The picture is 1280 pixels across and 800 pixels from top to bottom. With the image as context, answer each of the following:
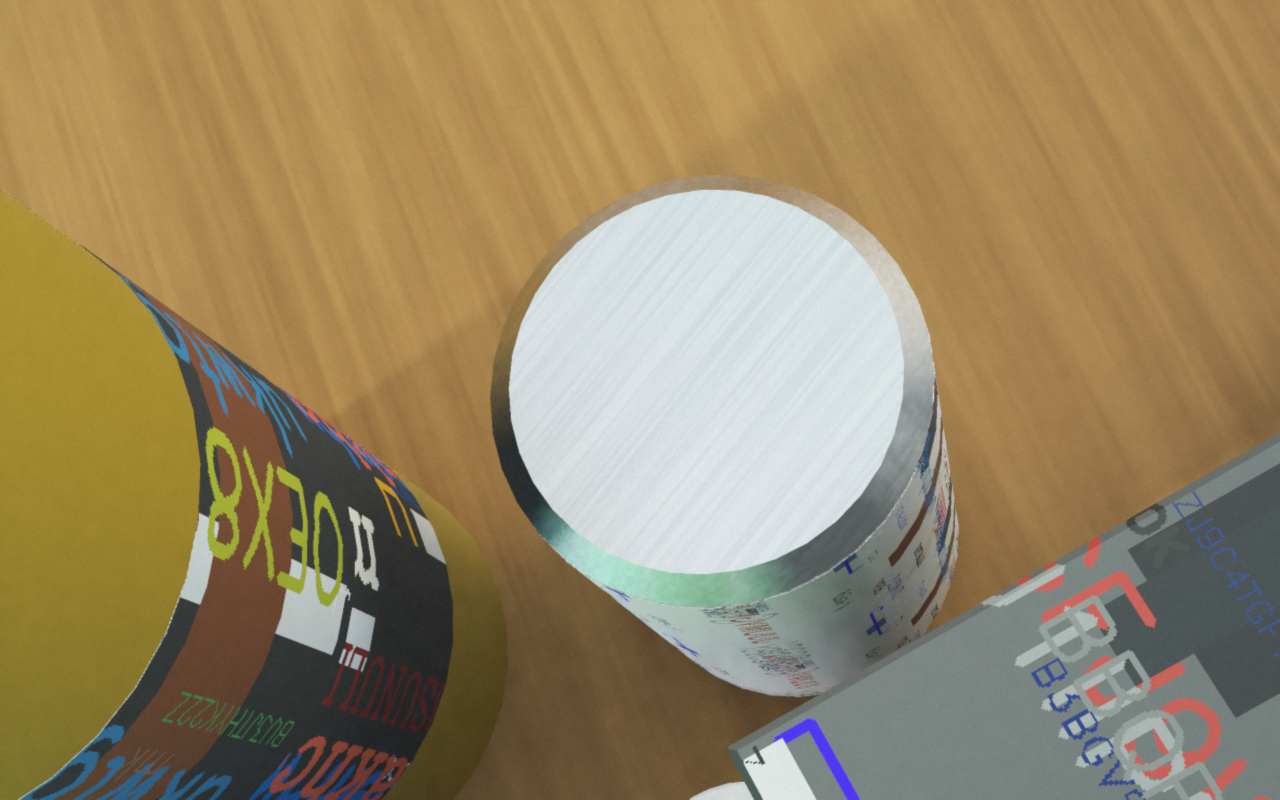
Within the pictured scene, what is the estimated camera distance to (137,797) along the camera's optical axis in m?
0.262

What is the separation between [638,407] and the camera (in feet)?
0.883

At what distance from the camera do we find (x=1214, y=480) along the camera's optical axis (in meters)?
0.157

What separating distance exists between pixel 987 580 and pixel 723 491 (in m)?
0.127

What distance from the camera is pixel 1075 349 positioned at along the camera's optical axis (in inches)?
15.08

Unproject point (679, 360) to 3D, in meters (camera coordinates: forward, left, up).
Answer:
(0.270, -0.006, 0.006)

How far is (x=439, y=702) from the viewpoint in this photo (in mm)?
348

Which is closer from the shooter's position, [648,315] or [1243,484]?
[1243,484]

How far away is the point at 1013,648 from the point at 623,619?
0.234 m

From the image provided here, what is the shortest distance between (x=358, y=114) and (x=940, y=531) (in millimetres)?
184

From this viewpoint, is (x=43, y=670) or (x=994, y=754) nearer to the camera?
(x=994, y=754)

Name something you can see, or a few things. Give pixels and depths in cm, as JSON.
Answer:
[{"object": "can", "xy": [734, 429], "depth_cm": 26.5}]

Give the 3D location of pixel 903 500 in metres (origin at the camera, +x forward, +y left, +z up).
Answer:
(0.266, -0.038, -0.014)

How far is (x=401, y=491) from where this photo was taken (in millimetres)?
349

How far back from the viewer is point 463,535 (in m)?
0.388

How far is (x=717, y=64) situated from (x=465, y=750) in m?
0.161

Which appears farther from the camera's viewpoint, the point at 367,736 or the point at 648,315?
the point at 367,736

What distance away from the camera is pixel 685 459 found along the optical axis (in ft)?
0.871
